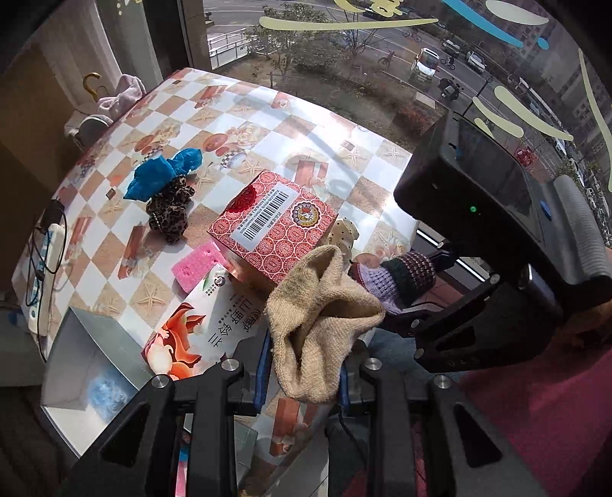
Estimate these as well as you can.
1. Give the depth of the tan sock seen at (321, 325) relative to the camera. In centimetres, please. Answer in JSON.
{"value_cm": 8.7}
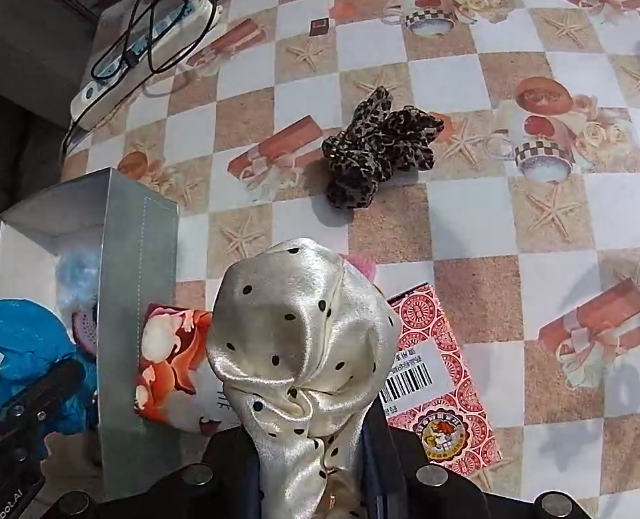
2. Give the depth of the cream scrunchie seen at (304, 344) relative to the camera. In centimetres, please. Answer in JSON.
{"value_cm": 9.4}
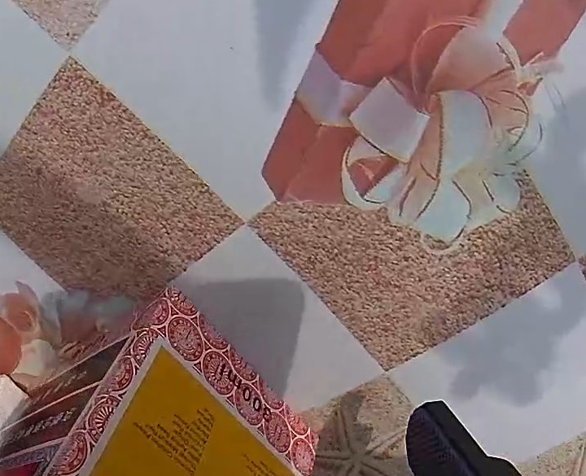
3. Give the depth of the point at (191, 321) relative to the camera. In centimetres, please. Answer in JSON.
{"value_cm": 14.2}
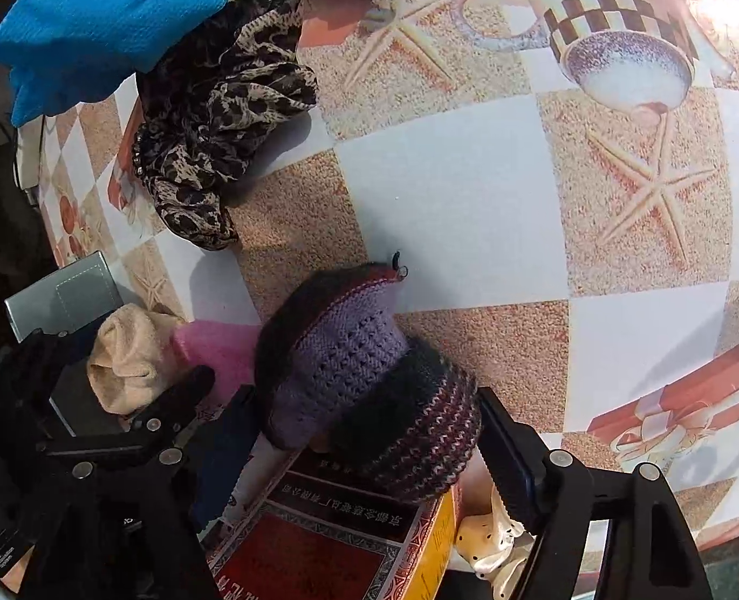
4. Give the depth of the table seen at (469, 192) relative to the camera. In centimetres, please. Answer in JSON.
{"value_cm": 9.2}
